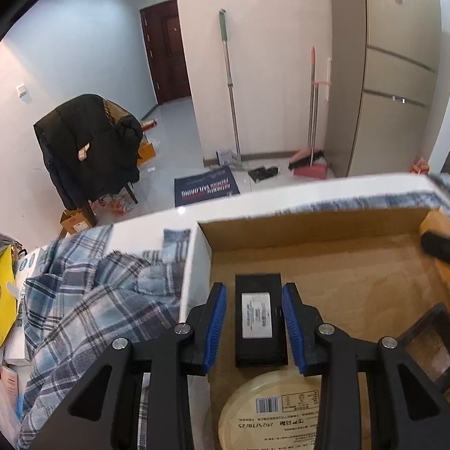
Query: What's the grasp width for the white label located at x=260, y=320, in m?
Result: About 0.019 m, judging by the image.
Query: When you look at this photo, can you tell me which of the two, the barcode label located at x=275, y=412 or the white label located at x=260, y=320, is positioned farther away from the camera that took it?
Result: The white label is further away.
